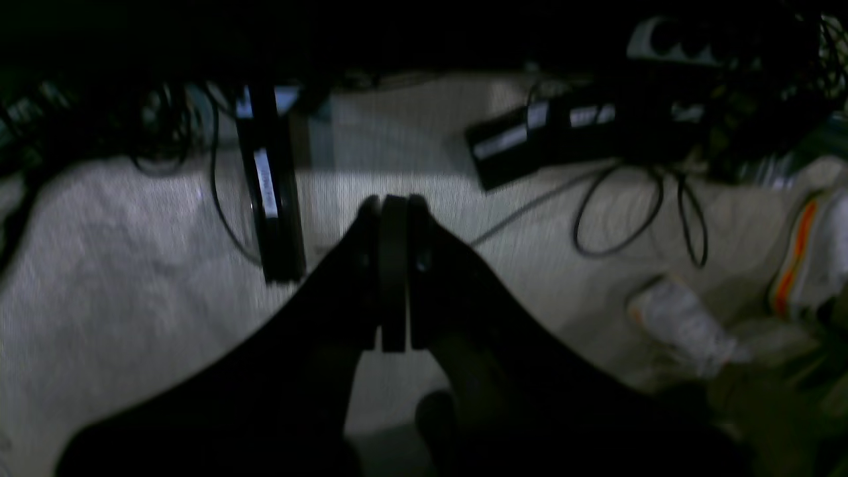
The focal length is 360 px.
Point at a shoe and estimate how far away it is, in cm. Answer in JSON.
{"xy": [666, 310], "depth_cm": 68.7}
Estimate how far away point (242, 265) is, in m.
0.554
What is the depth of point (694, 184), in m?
0.627
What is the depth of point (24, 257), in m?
0.510
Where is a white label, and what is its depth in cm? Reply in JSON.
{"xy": [260, 156], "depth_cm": 49.1}
